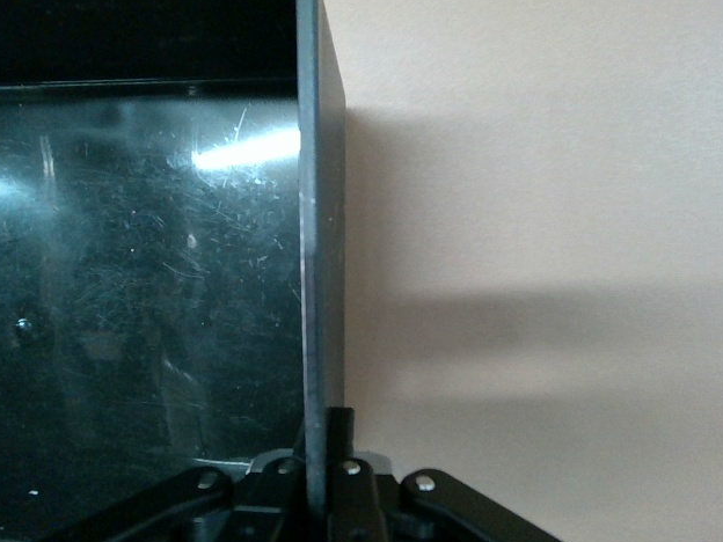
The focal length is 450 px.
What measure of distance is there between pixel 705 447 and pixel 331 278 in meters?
0.214

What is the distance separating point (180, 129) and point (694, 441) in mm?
279

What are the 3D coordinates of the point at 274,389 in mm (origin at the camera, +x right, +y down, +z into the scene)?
(-39, 53, 199)

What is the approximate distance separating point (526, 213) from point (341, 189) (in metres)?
0.099

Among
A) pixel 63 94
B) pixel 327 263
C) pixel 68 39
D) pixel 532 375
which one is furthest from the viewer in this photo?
pixel 532 375

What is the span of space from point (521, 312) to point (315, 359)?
0.496 feet

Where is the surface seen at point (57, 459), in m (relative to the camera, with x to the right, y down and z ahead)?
(-0.144, 0.089, 0.210)

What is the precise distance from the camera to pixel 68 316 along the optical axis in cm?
20.2

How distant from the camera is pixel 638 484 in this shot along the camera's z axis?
223mm

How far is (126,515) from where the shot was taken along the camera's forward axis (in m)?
0.098

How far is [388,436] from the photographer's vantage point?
0.762 ft

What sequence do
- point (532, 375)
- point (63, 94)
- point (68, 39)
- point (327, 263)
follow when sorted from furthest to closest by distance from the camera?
point (532, 375) → point (63, 94) → point (68, 39) → point (327, 263)

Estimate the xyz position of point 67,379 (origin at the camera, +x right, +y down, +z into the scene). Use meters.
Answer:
(-0.136, 0.050, 0.205)

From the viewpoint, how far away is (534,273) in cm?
22.0

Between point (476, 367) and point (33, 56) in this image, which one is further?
point (476, 367)

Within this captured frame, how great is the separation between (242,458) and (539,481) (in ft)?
0.489

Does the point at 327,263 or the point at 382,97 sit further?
the point at 382,97

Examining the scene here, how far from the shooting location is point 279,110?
7.27 inches

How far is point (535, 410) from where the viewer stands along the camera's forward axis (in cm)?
22.6

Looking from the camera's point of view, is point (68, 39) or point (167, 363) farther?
point (167, 363)

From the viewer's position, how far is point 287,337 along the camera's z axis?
0.196m

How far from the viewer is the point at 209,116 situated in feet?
0.612

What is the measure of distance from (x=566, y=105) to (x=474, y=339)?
0.394 ft
